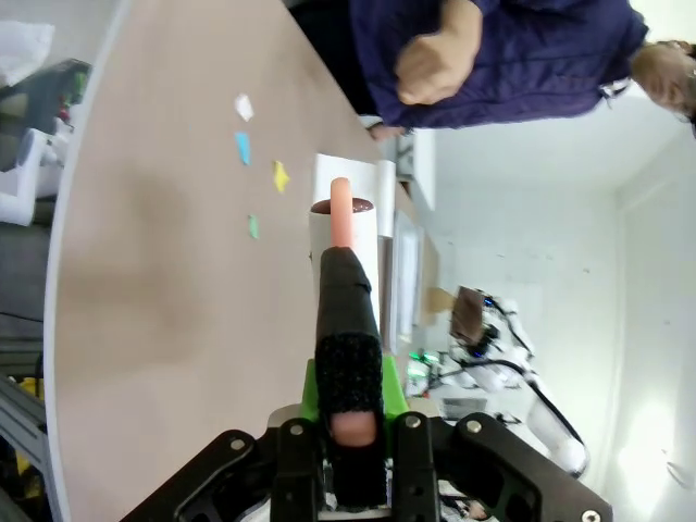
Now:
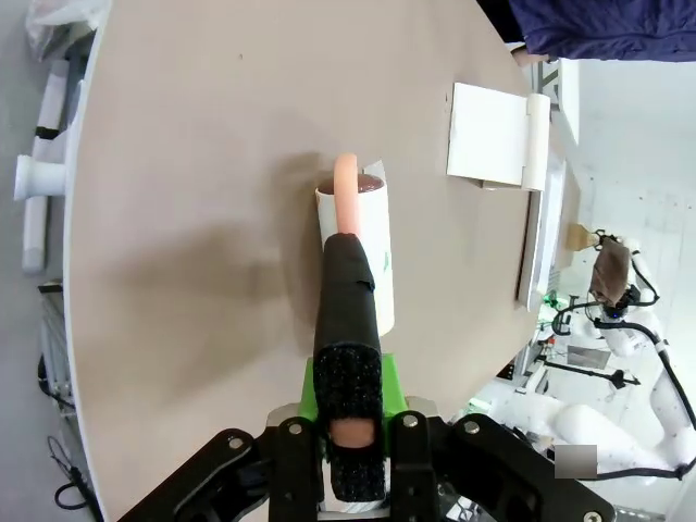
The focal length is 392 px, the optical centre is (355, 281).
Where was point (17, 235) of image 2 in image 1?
out of view
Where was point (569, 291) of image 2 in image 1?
[437, 348]
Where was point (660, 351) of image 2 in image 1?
[529, 381]
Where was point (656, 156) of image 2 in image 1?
[512, 214]
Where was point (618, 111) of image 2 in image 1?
[474, 177]
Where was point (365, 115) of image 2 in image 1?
[248, 177]
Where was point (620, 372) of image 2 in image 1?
[498, 415]
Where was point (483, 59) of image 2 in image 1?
[341, 134]
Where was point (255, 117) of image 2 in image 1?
[175, 171]
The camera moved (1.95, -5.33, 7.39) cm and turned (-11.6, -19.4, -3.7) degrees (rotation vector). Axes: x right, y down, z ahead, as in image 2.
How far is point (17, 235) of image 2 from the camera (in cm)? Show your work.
In image 1: out of view, so can't triangulate
Depth: about 69.1 cm
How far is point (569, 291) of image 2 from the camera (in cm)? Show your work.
In image 1: (437, 348)
Lens distortion: too large to triangulate
Depth: about 322.3 cm
